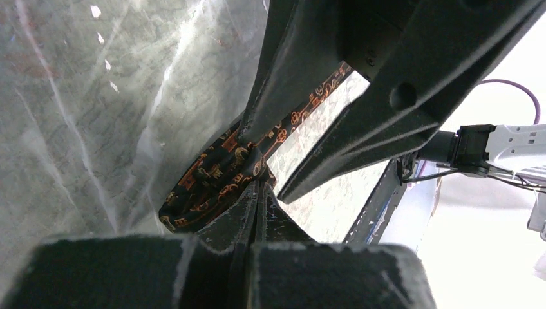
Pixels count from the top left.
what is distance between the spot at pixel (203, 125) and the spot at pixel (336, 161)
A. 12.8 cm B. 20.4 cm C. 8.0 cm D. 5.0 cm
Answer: C
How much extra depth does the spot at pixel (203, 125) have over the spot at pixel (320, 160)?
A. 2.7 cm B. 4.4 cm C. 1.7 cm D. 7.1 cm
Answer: B
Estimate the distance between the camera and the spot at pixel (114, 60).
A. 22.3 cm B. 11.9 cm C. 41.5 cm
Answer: B
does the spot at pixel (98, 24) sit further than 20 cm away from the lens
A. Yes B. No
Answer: B
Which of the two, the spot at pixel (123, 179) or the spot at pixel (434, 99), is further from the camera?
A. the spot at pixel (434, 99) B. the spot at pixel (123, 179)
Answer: B
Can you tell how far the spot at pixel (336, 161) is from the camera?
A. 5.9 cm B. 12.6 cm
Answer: B
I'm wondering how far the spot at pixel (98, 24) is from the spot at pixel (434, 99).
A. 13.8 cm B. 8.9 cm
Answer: A
